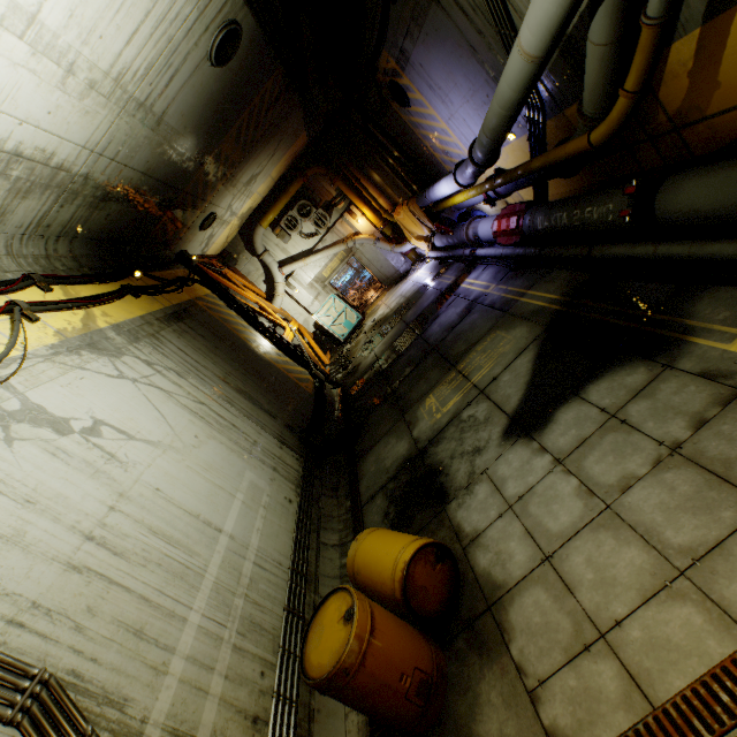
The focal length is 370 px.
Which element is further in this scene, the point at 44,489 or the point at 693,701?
the point at 44,489

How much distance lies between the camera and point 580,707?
2.62 metres

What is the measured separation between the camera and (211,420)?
6574 millimetres

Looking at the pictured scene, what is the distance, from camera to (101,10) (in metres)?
4.41

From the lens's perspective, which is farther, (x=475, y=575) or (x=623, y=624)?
(x=475, y=575)

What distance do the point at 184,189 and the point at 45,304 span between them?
545 cm

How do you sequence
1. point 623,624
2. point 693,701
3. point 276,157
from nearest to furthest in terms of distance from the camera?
point 693,701
point 623,624
point 276,157

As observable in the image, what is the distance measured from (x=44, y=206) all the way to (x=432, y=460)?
7489mm

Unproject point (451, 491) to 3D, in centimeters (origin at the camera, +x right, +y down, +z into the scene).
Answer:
(117, 172, 516)

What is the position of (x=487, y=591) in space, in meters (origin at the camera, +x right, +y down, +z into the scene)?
(1.21, 2.27, 3.75)

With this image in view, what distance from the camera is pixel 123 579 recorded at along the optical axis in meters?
3.52

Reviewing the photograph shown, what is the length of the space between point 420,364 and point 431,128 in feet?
23.0

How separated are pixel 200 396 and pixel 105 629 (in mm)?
4263

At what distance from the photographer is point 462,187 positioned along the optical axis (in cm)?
890

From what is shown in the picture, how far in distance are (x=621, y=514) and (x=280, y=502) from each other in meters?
4.85

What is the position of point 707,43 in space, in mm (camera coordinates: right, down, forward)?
(3800, -3645, 4129)

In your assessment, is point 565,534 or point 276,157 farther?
point 276,157

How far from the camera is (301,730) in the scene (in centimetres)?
365

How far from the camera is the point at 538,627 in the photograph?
3.18 m

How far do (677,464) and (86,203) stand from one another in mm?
9436

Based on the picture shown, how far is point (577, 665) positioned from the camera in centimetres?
280

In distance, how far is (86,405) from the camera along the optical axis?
15.8ft

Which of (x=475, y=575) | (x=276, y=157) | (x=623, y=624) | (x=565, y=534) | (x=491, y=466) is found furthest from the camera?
(x=276, y=157)
